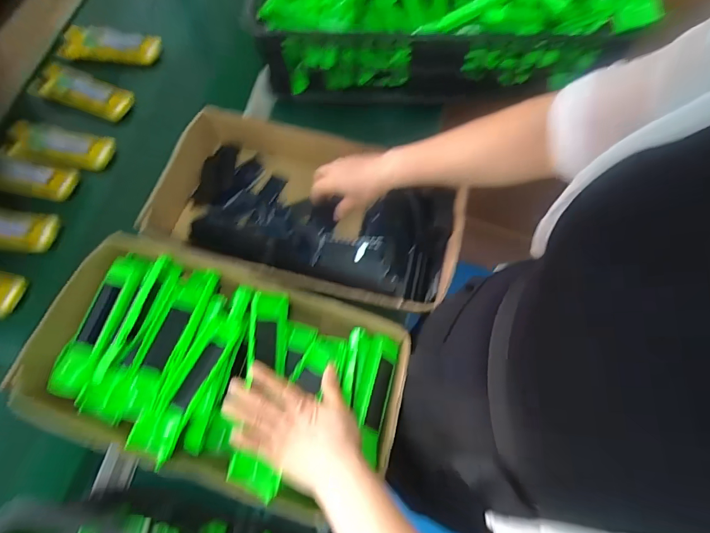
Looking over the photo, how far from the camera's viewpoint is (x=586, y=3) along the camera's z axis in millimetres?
562

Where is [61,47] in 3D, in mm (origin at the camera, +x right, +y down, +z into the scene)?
(-531, -397, 699)

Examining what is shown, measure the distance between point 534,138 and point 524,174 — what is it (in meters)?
0.04

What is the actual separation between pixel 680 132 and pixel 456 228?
322 millimetres

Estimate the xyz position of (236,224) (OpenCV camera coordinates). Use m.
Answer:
(-0.178, -0.063, 0.581)

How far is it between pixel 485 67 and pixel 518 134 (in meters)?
0.29

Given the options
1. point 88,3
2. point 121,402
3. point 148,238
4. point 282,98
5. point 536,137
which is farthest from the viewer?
point 88,3

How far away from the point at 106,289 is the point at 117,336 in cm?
6.7

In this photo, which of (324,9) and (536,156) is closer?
(536,156)

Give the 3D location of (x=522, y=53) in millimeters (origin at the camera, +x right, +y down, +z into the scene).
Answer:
(259, -328, 596)

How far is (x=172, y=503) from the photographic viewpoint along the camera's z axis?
0.46 meters

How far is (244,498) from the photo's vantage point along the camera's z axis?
408 mm

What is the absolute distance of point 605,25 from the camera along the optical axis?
1.828 ft

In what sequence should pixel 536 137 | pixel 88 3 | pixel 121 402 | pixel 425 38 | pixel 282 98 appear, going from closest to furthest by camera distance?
1. pixel 536 137
2. pixel 121 402
3. pixel 425 38
4. pixel 282 98
5. pixel 88 3

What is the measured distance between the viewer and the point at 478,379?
0.41 metres

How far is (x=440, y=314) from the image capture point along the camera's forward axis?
0.46 m

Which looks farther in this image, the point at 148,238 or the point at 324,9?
the point at 324,9

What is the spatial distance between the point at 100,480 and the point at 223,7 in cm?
109.4

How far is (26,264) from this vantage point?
1.835ft

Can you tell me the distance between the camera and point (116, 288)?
0.50 metres

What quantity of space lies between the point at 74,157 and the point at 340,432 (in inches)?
23.57

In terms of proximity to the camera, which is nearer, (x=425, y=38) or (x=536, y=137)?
(x=536, y=137)

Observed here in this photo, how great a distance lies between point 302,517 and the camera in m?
0.40
